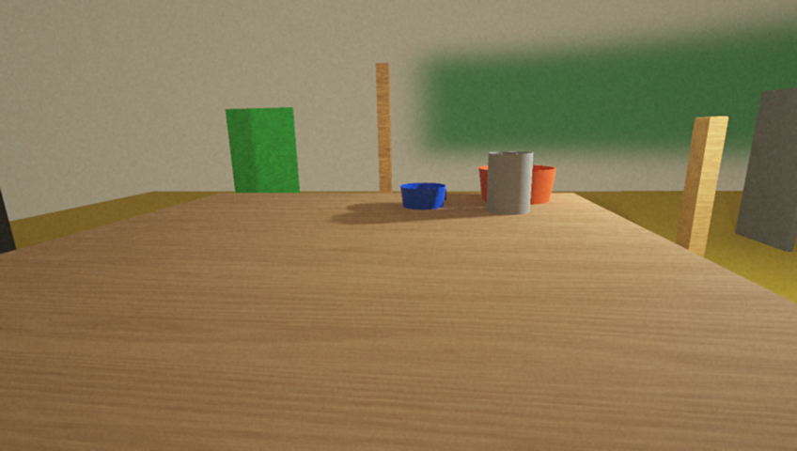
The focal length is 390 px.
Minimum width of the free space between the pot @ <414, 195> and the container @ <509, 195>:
0.11 m
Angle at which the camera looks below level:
14°
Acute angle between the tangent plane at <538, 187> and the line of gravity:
7°
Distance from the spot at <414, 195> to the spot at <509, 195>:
0.24 m
